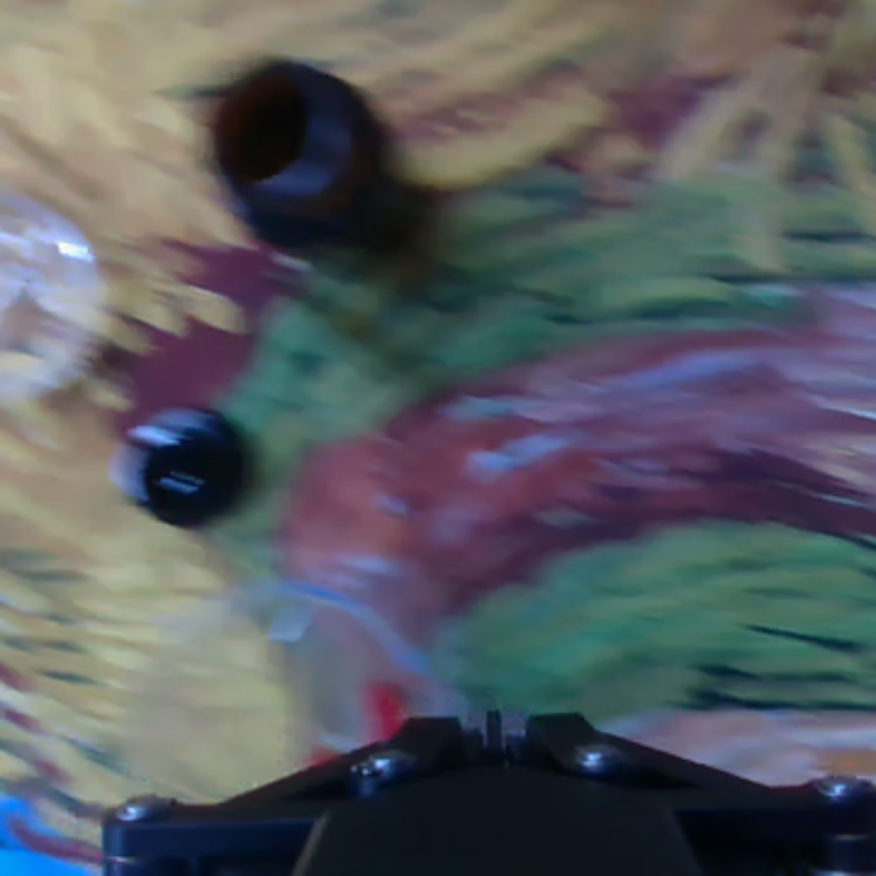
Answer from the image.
width (the bottle at pixel (300,149)) - 51 millimeters.
3D distance between the bottle at pixel (300,149) and the cap at pixel (183,463) - 143 millimeters.
